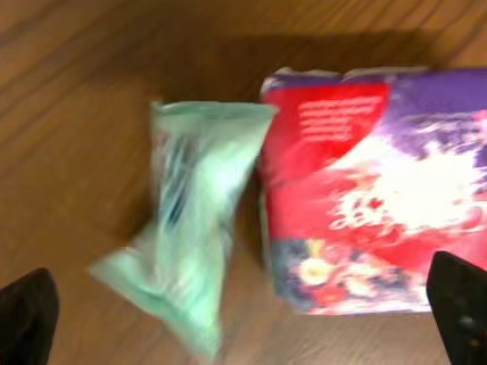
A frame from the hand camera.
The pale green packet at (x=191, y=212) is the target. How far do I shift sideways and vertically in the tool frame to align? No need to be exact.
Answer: In the gripper frame, pointing the fingers straight at the pale green packet at (x=191, y=212) calls for a shift of 2 cm left and 3 cm down.
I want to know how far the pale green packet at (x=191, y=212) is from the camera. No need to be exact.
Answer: The camera is 18 cm from the pale green packet at (x=191, y=212).
